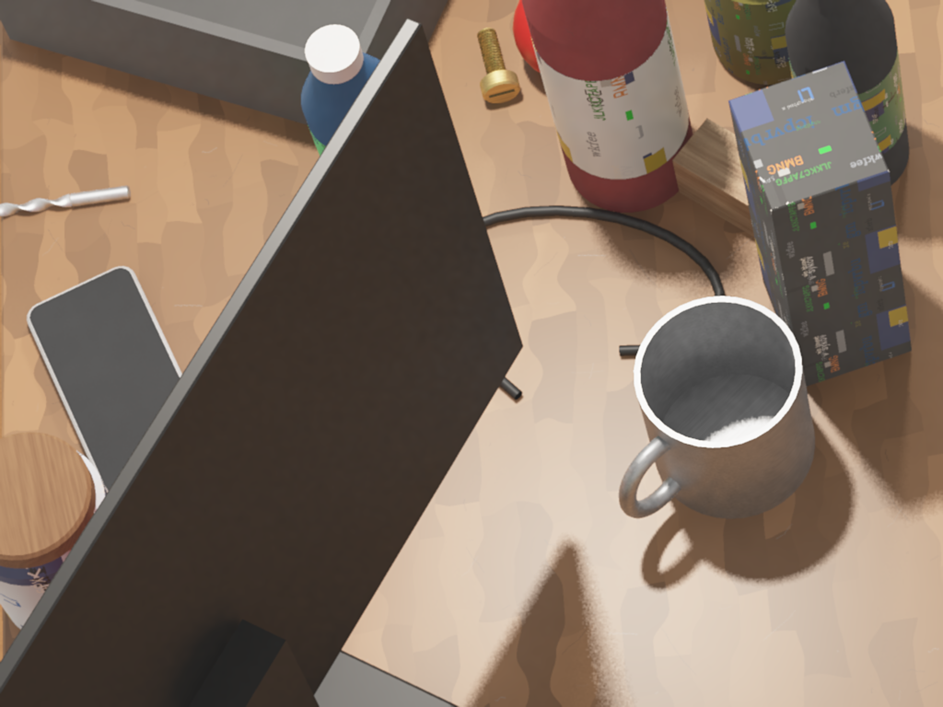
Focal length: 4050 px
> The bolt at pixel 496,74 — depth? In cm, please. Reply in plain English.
Seen from the camera, the bolt at pixel 496,74 lies at a depth of 237 cm.
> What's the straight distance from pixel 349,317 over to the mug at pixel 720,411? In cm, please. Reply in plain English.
Pixel 349,317 and the mug at pixel 720,411 are 40 cm apart.
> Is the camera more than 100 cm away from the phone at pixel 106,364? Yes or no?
yes
